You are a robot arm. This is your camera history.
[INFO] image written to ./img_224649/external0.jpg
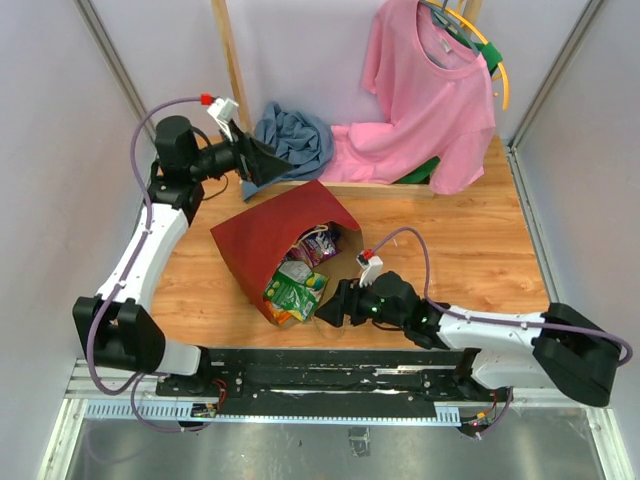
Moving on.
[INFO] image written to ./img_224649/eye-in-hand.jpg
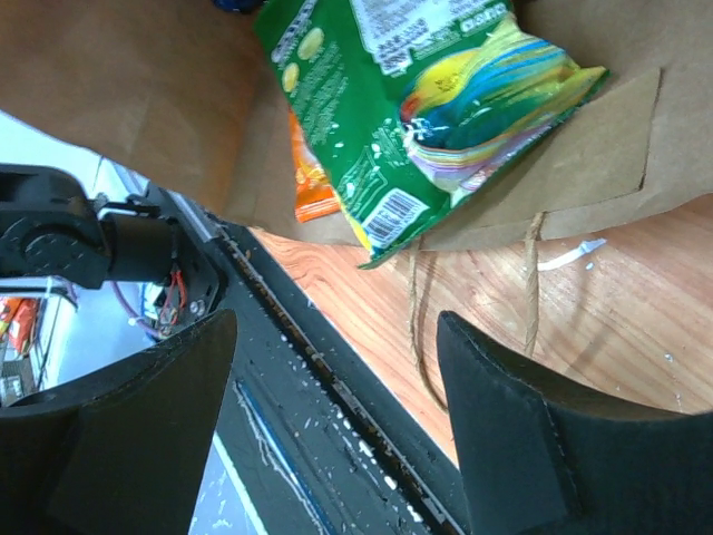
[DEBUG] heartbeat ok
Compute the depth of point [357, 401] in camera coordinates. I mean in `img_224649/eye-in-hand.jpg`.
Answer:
266 mm
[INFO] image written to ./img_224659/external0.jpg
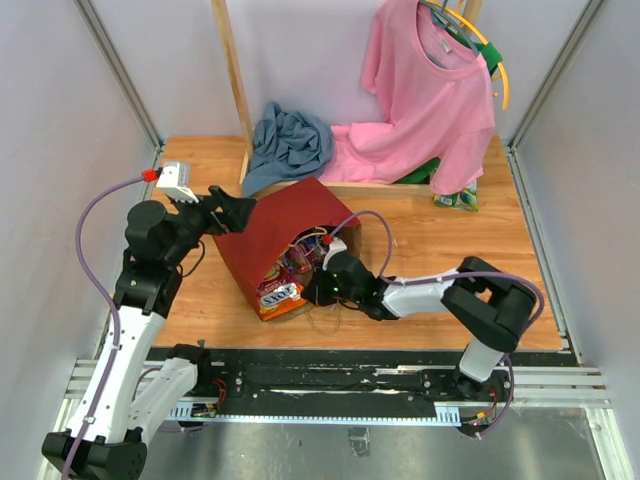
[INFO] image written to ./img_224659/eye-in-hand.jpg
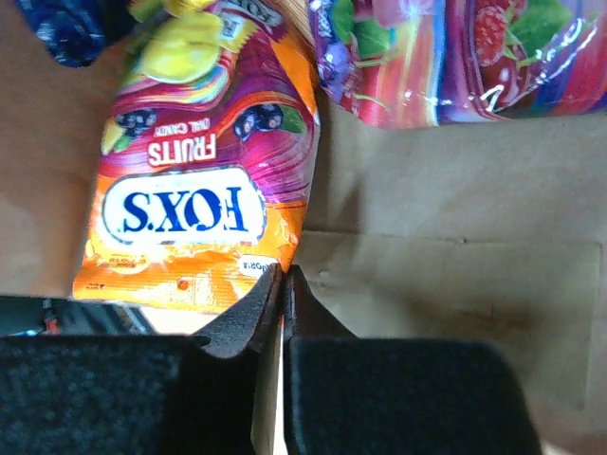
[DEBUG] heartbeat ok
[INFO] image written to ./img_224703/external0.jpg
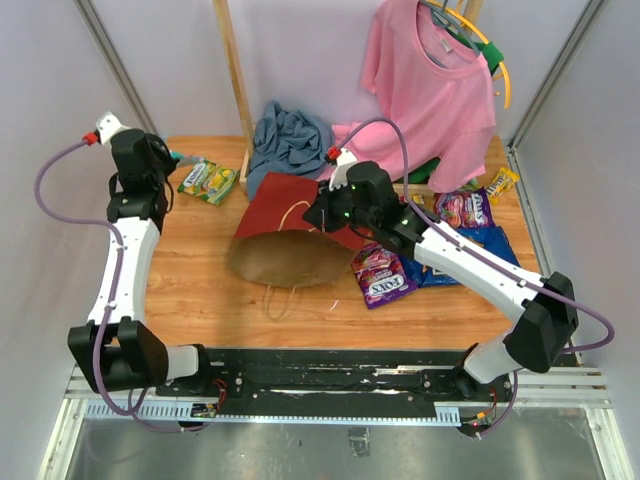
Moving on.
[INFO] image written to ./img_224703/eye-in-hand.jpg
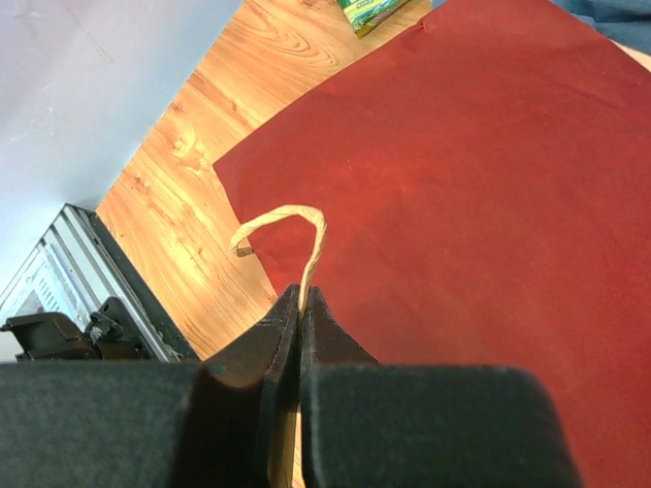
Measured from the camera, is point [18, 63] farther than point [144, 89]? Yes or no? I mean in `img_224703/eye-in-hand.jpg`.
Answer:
No
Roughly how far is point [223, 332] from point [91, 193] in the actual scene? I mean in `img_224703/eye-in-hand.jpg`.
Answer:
383 mm
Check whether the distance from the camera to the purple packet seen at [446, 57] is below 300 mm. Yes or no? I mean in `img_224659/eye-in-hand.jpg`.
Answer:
Yes
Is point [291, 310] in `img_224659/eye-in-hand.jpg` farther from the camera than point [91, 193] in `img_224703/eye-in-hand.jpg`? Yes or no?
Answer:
No
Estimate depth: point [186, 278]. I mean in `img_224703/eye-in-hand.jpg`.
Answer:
504 mm
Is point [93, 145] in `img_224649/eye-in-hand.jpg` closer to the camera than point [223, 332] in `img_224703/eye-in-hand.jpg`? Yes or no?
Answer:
Yes
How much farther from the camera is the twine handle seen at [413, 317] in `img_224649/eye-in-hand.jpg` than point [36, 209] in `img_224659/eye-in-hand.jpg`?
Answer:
57 mm
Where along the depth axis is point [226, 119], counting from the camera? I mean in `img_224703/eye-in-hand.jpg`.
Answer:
533 mm
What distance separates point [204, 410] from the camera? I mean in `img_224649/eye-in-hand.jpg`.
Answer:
119 mm
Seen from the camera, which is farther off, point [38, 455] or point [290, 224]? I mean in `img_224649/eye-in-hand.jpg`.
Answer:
Point [290, 224]
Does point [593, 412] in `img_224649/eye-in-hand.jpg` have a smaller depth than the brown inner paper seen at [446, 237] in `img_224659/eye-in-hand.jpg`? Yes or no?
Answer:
Yes
